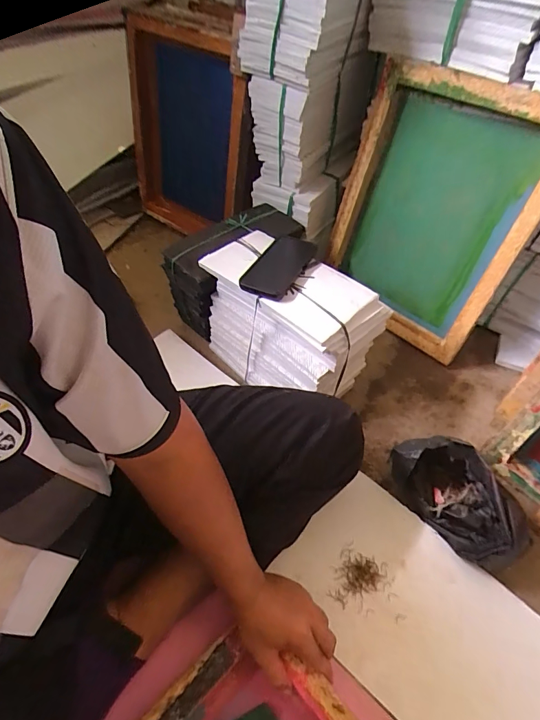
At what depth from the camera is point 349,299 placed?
0.64 meters

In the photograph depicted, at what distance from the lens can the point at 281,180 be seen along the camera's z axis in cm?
85.0

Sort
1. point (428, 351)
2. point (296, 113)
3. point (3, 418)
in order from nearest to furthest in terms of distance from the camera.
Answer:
point (3, 418), point (296, 113), point (428, 351)

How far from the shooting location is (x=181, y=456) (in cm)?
39.3

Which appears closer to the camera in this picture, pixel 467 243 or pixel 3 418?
pixel 3 418

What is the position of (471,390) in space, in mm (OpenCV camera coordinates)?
(414, 63, 816)

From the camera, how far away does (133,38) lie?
884 millimetres

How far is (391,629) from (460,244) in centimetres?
69.1

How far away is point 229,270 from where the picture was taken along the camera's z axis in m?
0.67

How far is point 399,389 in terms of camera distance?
810 mm

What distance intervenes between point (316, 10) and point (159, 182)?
0.60m

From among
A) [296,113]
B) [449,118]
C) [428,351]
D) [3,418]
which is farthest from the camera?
[428,351]

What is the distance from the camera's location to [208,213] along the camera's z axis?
3.387 ft

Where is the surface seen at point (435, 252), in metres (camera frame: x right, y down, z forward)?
(0.349, -0.227, 0.845)

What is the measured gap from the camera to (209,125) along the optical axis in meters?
0.91

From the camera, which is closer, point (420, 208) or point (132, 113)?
point (420, 208)

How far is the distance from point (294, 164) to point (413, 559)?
74.9 centimetres

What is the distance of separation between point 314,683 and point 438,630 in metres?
0.19

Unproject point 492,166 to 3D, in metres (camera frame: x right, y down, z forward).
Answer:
(0.383, -0.334, 0.691)

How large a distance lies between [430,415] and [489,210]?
39.9 centimetres

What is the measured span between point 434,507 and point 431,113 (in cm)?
65.8

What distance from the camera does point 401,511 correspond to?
0.64 metres

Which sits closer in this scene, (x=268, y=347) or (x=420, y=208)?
(x=268, y=347)
